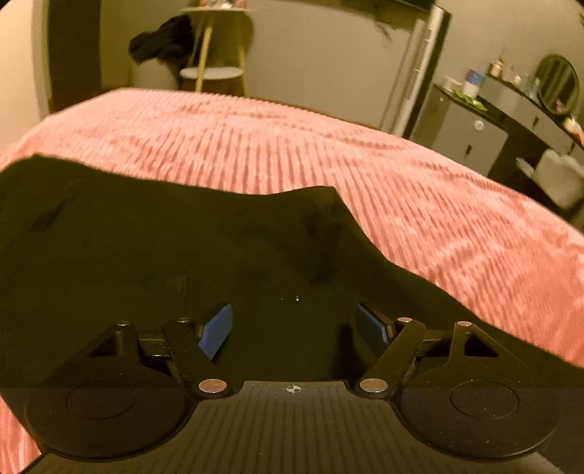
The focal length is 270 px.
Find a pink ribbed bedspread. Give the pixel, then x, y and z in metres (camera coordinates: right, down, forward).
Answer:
(329, 157), at (0.047, -0.109, 0.321)

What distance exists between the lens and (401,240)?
0.24 meters

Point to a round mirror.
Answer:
(557, 84)

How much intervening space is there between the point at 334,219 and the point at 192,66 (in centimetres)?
195.2

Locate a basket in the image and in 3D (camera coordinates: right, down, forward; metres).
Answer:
(154, 75), at (-0.945, -1.193, 1.475)

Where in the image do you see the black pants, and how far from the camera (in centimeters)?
(164, 248), 18.4 centimeters

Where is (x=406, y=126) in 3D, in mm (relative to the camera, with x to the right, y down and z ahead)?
(748, -780, 1552)

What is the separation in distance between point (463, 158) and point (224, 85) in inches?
66.05

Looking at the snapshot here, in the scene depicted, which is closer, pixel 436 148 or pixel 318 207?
pixel 318 207

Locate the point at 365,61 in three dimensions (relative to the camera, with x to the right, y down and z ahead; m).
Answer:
(0.534, -1.316, 1.576)

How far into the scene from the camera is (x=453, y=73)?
1.36m

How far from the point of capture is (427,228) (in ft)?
0.88

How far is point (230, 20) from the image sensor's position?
141.6 centimetres

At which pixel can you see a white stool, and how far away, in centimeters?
(212, 75), 152.0 centimeters

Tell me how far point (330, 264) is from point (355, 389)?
142 millimetres

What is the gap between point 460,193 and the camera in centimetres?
34.6

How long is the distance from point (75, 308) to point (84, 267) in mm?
34

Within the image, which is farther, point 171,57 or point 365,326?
point 171,57

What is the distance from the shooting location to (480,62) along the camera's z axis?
123.4cm

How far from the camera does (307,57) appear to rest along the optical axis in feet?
5.37

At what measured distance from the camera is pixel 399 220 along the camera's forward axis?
26.3cm

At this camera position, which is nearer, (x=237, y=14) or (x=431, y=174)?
(x=431, y=174)
